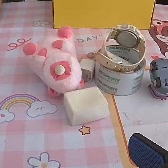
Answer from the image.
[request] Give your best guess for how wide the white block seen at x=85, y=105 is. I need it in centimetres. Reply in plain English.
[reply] In reality, the white block seen at x=85, y=105 is 5.8 centimetres wide.
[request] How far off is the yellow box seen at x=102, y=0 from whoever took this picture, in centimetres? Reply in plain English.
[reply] From the lens, the yellow box seen at x=102, y=0 is about 48.0 centimetres away.
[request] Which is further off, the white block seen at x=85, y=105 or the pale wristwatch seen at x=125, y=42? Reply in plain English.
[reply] Seen from the camera, of the white block seen at x=85, y=105 and the pale wristwatch seen at x=125, y=42 the further one is the pale wristwatch.
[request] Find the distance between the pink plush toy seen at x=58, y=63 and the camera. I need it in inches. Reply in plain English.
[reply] The pink plush toy seen at x=58, y=63 is at a depth of 12.8 inches.
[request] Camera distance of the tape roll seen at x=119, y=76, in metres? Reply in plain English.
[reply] In camera coordinates, the tape roll seen at x=119, y=76 has a depth of 0.333 metres.
